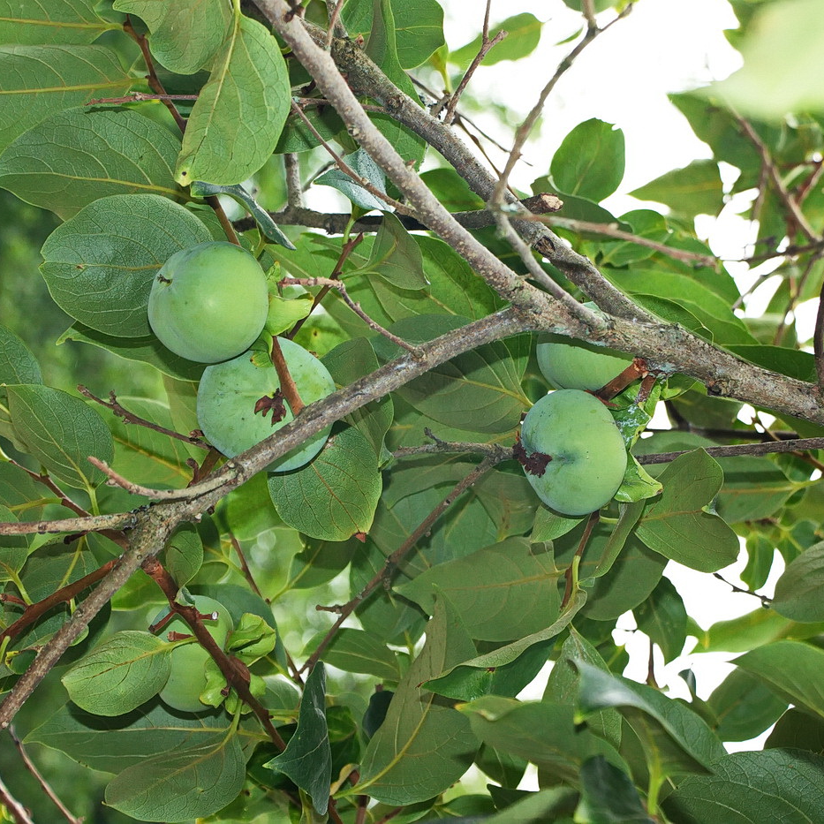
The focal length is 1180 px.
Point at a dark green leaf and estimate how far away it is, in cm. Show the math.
Location: (308, 745)
Endpoints: (313, 667), (317, 813)
Apparent size = sqrt((317 - 313)**2 + (813 - 667)**2) = 146 px
Physical size ~ 5.3 cm
Depth = focal length * physical size / apparent size = 1180 * 5.3 / 146 = 42.8 cm
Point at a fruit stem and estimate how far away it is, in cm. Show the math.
Location: (285, 379)
Endpoints: (273, 339), (298, 413)
Apparent size = sqrt((298 - 273)**2 + (413 - 339)**2) = 78 px
Physical size ~ 2.8 cm
Depth = focal length * physical size / apparent size = 1180 * 2.8 / 78 = 42.4 cm
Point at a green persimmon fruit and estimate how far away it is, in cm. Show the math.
Location: (248, 407)
Endpoints: (197, 419), (333, 385)
Apparent size = sqrt((333 - 197)**2 + (419 - 385)**2) = 140 px
Physical size ~ 5.0 cm
Depth = focal length * physical size / apparent size = 1180 * 5.0 / 140 = 42.1 cm
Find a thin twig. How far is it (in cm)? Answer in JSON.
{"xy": [752, 449], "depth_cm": 42.9}
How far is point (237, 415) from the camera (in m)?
0.419
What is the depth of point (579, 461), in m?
0.409
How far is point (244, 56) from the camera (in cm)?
36.4
